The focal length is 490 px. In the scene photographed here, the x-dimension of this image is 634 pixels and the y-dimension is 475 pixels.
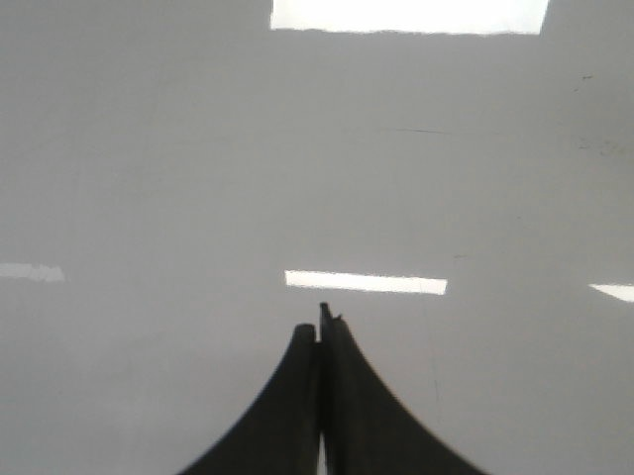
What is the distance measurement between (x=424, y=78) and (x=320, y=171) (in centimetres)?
11.3

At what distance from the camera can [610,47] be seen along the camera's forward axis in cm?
39.2

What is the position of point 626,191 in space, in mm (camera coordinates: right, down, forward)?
(233, -26, 368)

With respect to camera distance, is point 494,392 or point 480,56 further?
point 480,56

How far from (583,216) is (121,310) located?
0.349 m

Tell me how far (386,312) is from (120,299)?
0.645 ft

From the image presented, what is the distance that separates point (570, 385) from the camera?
34.1 cm

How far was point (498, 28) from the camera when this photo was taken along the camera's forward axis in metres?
0.397

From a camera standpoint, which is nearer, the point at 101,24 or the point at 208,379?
the point at 208,379

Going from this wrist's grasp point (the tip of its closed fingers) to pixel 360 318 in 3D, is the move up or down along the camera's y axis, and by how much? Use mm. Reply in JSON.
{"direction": "down", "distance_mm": 35}

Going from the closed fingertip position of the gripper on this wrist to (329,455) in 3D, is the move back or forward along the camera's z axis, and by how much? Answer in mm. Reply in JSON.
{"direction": "back", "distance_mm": 23}

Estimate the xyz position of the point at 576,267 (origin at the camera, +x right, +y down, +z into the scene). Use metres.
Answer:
(0.190, 0.030, 0.358)

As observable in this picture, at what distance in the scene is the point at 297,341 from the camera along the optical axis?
100 millimetres

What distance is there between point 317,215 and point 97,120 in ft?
0.633

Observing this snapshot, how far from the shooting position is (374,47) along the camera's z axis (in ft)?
1.303

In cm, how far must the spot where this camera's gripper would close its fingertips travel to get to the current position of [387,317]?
24.6

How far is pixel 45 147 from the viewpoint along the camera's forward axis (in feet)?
1.280

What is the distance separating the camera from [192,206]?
1.236ft

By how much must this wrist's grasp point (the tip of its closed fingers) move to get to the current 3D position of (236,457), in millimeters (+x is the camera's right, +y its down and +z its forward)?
(-13, -2, -52)

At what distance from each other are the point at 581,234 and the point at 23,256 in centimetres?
41.7

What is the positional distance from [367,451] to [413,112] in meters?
0.350

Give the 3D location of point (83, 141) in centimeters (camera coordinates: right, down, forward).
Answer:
(-18.3, -6.8, 39.0)

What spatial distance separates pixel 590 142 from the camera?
376 mm

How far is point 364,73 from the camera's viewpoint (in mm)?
394
